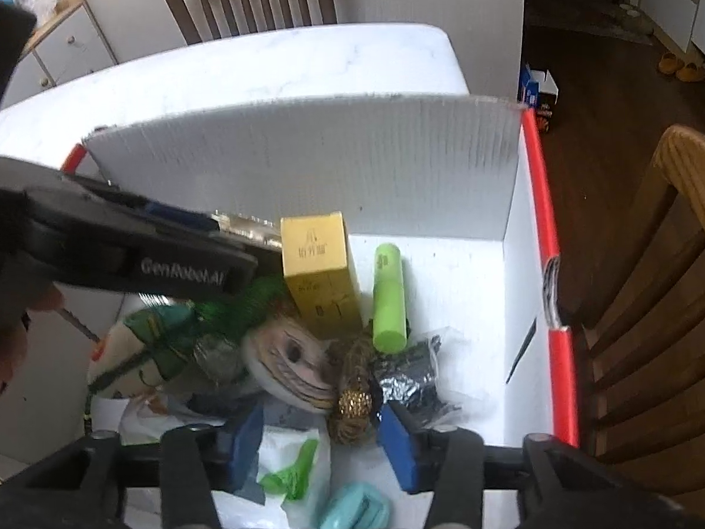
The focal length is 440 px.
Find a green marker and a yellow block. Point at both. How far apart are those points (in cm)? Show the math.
Green marker: pixel (390, 337), depth ≈ 21.1 cm
Yellow block: pixel (315, 249), depth ≈ 20.3 cm
Offset across the image ≈ 5.5 cm
Depth offset = 21.1 - 20.3 = 0.8 cm
Distance = √(offset across the image² + depth offset²) = √(5.5² + 0.8²) = 5.6 cm
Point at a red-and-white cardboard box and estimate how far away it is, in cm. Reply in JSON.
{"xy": [445, 178], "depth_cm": 23.7}
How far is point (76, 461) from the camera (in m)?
0.077
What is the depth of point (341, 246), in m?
0.201
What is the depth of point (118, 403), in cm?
26.2
